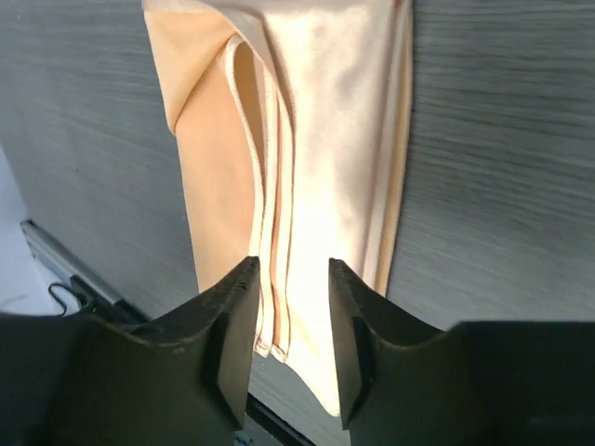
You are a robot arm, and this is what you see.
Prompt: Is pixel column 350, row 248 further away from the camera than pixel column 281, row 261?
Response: No.

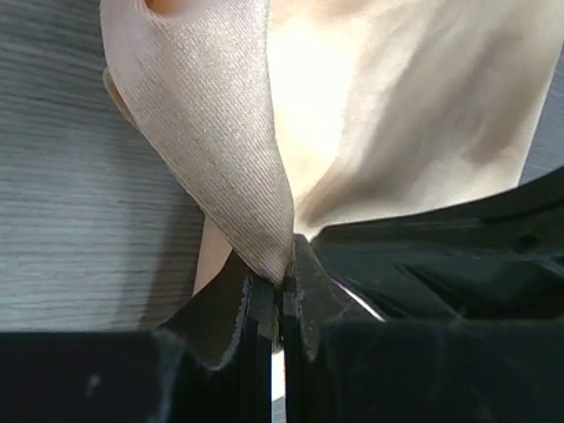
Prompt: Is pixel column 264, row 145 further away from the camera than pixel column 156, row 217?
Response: No.

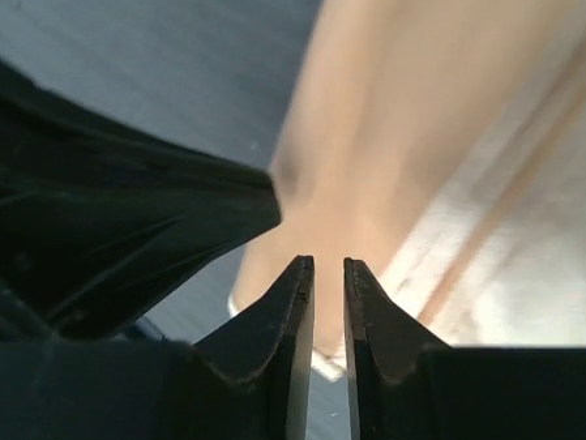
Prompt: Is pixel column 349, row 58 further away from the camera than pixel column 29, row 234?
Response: Yes.

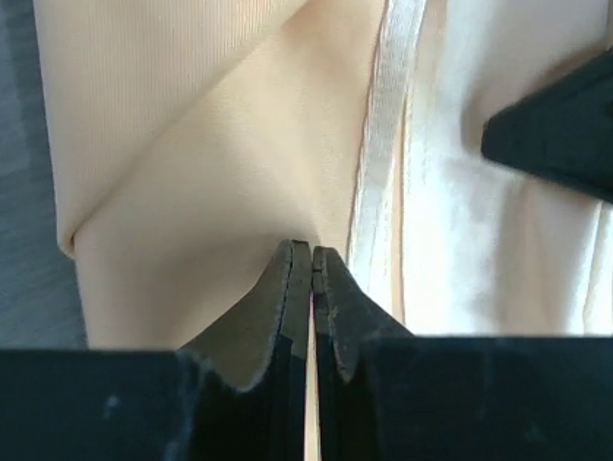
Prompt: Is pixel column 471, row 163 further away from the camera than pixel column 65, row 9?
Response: Yes.

